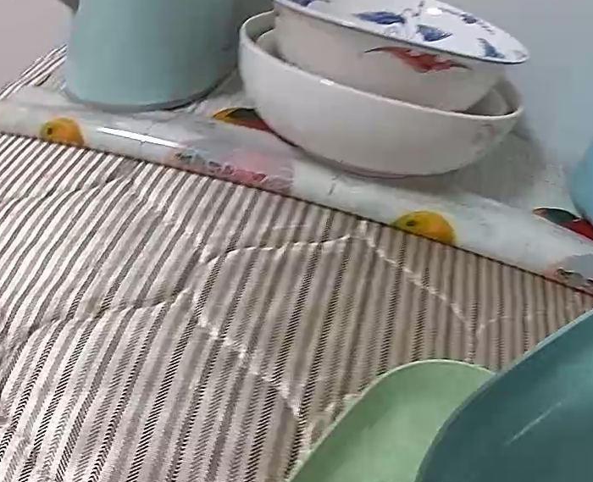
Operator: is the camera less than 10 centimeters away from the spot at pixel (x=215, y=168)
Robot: no
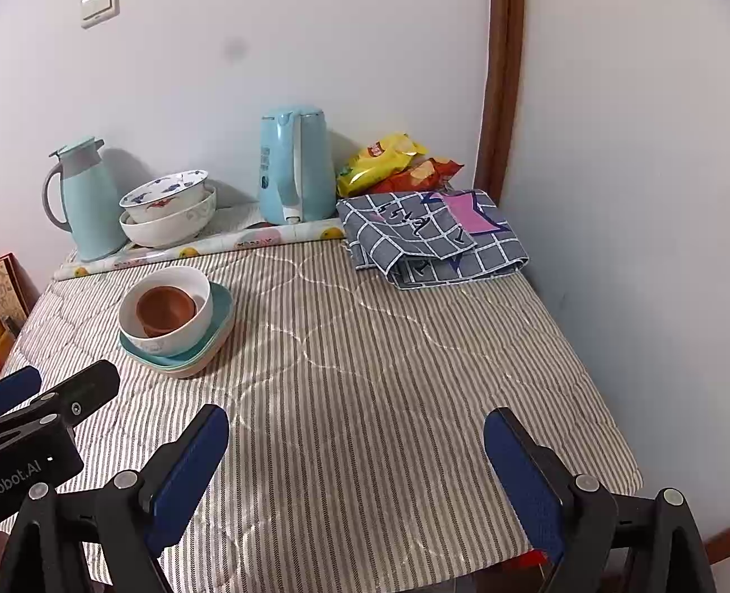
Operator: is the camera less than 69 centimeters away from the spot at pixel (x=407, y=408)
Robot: yes
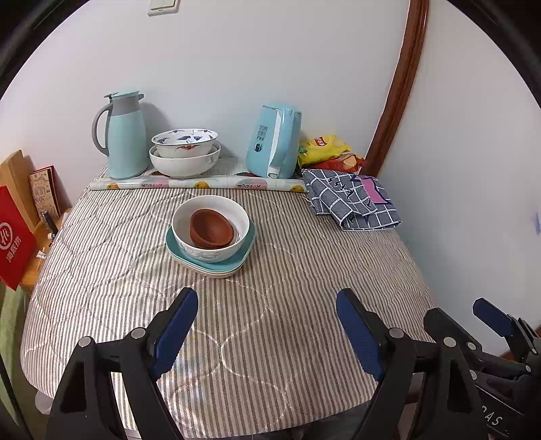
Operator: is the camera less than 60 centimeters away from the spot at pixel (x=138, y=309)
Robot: yes
